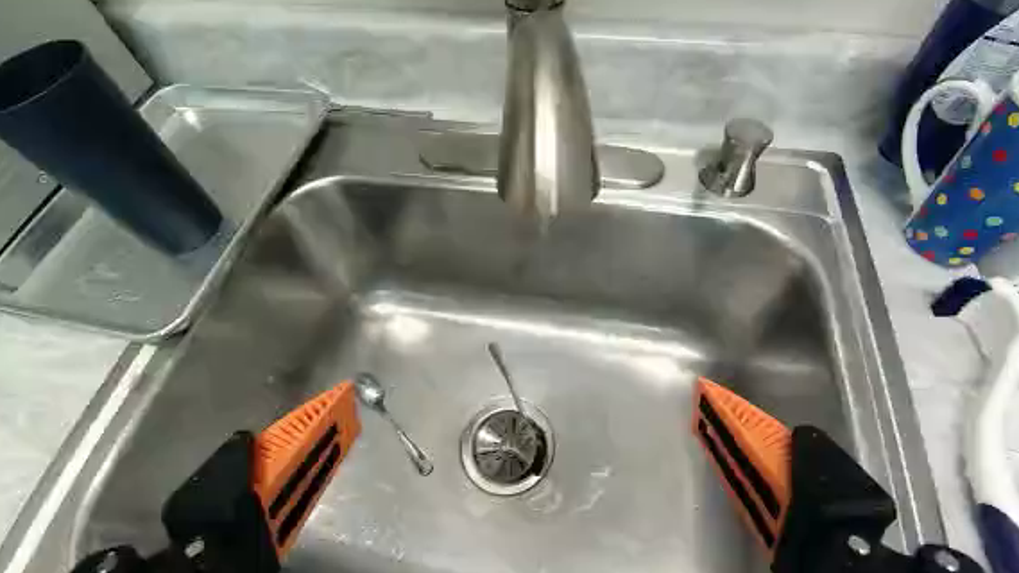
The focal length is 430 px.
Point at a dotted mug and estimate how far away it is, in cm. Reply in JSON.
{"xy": [1009, 167], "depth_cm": 28.6}
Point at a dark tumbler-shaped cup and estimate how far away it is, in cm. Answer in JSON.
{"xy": [49, 101], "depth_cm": 27.5}
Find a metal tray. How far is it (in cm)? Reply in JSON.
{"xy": [77, 271], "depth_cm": 41.3}
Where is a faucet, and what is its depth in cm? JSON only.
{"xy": [547, 158], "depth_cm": 19.2}
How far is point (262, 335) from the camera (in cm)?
44.1
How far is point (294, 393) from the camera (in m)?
0.484
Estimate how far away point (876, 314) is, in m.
0.349
